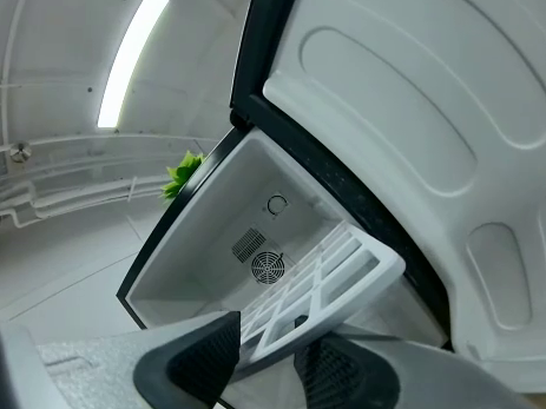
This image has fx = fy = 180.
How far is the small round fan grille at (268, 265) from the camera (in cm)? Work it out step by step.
Actual size ≈ 8.4 cm
Edge pixels: (268, 251), (268, 284)
Size in pixels = 284 − 251 = 33 px
Depth = focal length × actual size ÷ size in pixels = 180 × 8.4 ÷ 33 = 45.8 cm
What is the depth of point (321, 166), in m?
0.141
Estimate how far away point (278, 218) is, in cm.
41.5
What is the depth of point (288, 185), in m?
0.399
